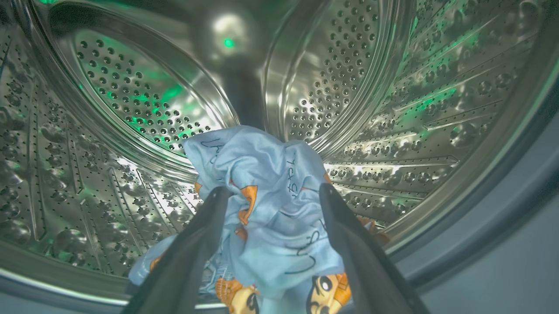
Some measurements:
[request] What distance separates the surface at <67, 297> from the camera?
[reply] 5.3 inches
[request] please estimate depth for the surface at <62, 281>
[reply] 5.5 inches
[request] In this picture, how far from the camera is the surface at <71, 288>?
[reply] 5.4 inches
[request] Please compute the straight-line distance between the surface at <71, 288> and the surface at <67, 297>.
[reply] 0.2 inches
